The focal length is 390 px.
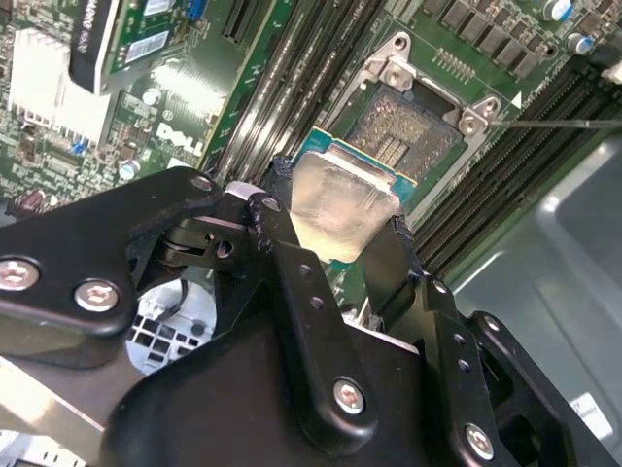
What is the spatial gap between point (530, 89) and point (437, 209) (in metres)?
0.075

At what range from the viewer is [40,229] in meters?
0.066

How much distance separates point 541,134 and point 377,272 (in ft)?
0.404

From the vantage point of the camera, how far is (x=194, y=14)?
0.163 meters

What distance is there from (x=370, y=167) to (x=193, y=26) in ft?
0.355

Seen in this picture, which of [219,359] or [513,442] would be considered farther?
[513,442]

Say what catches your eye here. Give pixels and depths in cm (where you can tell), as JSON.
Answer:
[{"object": "cpu", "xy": [341, 199], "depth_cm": 14.4}, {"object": "thin metal lever rod", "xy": [554, 124]}]

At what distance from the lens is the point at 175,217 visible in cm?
9.0

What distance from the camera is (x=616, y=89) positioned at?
173mm

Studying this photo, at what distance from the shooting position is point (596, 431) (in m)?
0.146

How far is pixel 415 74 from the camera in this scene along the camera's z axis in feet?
0.584

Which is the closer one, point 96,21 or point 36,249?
point 36,249

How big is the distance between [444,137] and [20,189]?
0.800ft

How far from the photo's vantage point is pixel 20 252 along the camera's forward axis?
0.060m

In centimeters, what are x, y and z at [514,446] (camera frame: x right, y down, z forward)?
(4.8, 5.0, 9.0)

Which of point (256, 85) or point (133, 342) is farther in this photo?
point (133, 342)

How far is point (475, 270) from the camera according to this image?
0.243 m

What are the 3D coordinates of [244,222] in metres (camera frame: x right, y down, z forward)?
(-0.019, -0.003, 0.111)
